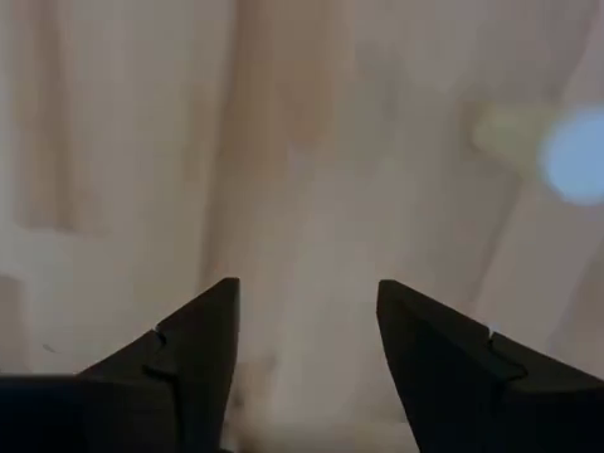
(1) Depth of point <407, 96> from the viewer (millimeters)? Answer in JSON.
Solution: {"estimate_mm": 197}
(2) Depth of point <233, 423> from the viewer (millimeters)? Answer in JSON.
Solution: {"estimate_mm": 246}
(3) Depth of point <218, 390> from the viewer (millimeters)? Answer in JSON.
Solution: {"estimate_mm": 82}
